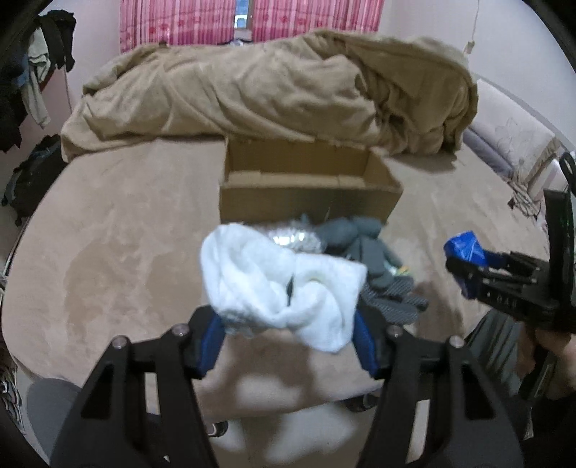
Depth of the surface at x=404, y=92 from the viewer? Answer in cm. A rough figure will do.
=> 41 centimetres
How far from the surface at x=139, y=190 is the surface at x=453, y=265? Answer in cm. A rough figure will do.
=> 46 centimetres
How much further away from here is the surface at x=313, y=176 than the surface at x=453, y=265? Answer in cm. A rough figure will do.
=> 20 centimetres
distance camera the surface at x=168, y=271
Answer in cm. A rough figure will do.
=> 23 centimetres
